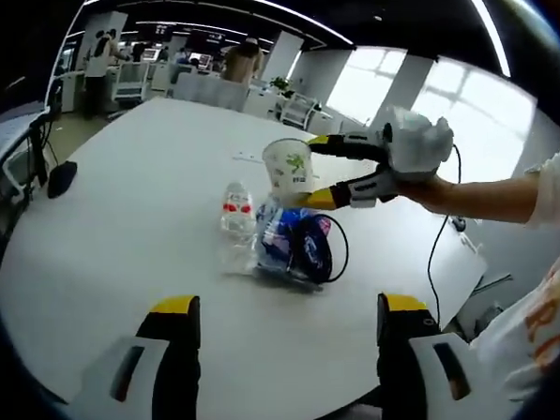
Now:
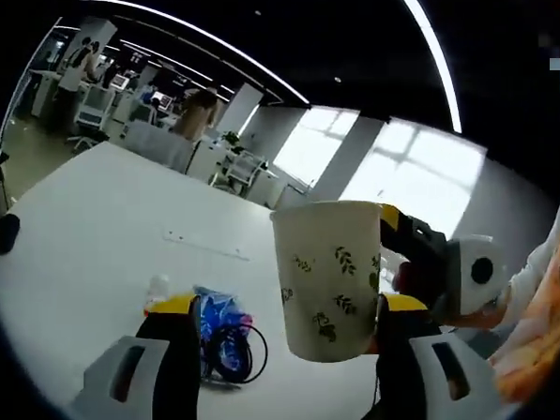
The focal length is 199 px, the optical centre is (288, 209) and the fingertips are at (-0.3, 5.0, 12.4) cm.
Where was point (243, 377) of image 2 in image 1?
[326, 275]
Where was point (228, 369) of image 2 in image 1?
[313, 267]
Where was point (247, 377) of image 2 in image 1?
[330, 275]
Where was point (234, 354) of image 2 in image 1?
[317, 253]
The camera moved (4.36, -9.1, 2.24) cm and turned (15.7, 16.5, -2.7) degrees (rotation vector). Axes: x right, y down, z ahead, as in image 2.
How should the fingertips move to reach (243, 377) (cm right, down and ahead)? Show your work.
In image 1: (326, 275)
Lens distortion: too large to triangulate
Estimated depth ≈ 22.8 cm
Right of the camera ≈ -7.3 cm
Down from the camera ≈ 27.1 cm
From the fingertips = (right, down, depth) − fingertips = (-7.3, 27.1, 22.8) − (-0.3, 5.0, 12.4) = (-7.0, 22.1, 10.4) cm
Between the fingers? no
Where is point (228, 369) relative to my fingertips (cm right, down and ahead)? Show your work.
In image 1: (313, 267)
Lens distortion: too large to triangulate
Estimated depth ≈ 21.1 cm
Right of the camera ≈ -8.9 cm
Down from the camera ≈ 23.7 cm
From the fingertips = (right, down, depth) − fingertips = (-8.9, 23.7, 21.1) − (-0.3, 5.0, 12.4) = (-8.6, 18.7, 8.7) cm
Between the fingers? no
